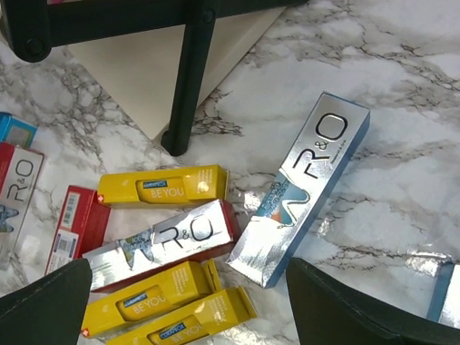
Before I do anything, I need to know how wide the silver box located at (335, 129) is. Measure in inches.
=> 1.9 inches
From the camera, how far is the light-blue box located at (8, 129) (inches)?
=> 20.5 inches
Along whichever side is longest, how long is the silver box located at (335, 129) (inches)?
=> 7.2 inches
